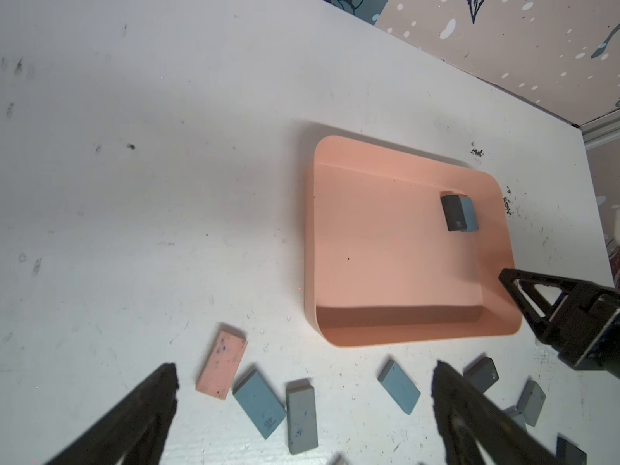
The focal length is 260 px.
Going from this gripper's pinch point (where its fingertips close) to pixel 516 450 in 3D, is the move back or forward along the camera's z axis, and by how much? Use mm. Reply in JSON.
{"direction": "back", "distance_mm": 34}

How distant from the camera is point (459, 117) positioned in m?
0.415

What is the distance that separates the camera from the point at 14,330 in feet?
0.568

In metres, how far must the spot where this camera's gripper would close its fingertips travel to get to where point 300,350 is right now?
0.162

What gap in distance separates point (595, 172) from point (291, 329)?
2.512 feet

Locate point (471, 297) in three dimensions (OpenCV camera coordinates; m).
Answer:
(0.208, 0.078, 0.346)

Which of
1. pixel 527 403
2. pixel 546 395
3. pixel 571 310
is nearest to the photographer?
pixel 571 310

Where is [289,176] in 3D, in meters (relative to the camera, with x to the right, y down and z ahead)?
(-0.023, -0.056, 0.277)

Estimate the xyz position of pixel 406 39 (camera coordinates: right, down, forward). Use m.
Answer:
(0.156, -0.295, 0.426)

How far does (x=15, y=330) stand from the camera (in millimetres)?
173

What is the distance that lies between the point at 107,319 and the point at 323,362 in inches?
7.31

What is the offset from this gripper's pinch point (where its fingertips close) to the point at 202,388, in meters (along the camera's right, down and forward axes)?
(-0.081, 0.065, 0.107)

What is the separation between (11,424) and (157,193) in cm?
17.1

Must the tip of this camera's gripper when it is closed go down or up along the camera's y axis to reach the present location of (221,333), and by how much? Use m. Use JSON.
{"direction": "down", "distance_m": 0.029}

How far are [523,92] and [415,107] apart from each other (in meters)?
0.323

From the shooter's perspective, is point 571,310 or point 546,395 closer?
point 571,310

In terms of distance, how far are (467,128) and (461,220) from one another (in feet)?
0.530

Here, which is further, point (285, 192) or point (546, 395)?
point (546, 395)

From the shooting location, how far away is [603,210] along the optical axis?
0.576 m

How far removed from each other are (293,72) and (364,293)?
0.252 m

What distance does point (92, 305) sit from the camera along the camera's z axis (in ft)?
0.631

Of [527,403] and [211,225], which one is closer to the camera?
[211,225]

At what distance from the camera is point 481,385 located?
31.7 cm

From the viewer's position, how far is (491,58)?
46.0 cm

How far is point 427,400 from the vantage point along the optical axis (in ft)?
0.964

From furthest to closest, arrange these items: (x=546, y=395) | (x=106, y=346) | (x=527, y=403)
(x=546, y=395), (x=527, y=403), (x=106, y=346)

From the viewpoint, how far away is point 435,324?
31.5 cm
